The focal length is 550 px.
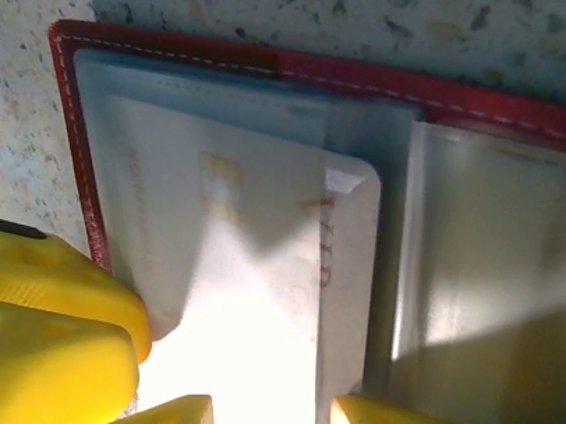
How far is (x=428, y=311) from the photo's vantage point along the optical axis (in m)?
0.078

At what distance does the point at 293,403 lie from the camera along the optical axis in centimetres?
10.0

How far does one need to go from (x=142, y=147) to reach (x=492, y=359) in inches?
2.66

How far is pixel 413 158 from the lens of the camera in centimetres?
7.1

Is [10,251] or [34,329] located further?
[10,251]

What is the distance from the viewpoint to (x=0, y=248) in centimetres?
11.9

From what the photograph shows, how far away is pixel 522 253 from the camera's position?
68 mm

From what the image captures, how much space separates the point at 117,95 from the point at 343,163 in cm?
4.8

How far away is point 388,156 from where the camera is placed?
0.238ft

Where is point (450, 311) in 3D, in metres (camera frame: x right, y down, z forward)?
(0.023, 0.014, 0.076)

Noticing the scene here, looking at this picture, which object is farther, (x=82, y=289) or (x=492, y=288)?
(x=82, y=289)

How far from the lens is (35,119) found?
0.146m

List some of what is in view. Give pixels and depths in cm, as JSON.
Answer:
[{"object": "credit card", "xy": [279, 283], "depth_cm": 9.0}]

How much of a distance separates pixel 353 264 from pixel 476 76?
3.1 cm

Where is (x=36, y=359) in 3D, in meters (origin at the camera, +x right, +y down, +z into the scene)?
(-0.040, 0.024, 0.087)

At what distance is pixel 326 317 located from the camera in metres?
0.087

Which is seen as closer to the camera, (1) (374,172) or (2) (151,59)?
(1) (374,172)

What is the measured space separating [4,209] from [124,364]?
4.53 inches
